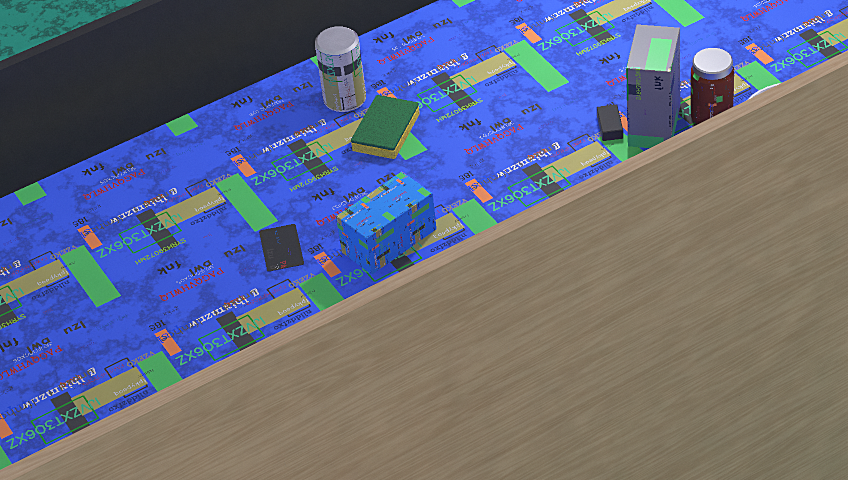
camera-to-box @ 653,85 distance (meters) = 3.2
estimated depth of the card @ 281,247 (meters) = 3.2
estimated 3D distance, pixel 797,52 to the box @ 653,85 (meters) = 0.3
